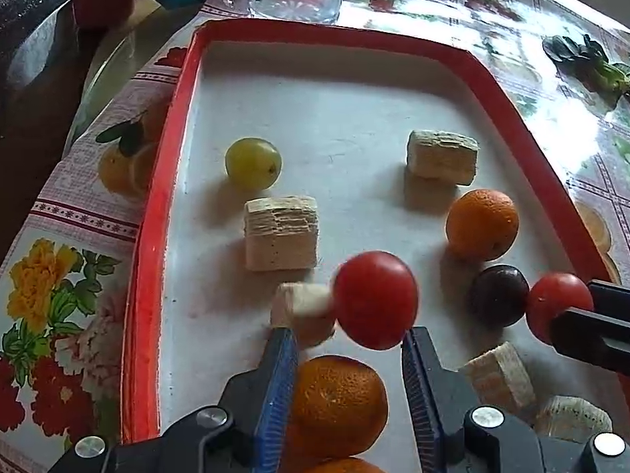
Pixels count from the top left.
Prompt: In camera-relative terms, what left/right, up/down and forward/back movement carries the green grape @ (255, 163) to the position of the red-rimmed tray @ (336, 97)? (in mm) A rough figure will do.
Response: right by 35, up by 57, forward by 76

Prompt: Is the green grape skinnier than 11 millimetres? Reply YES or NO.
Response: NO

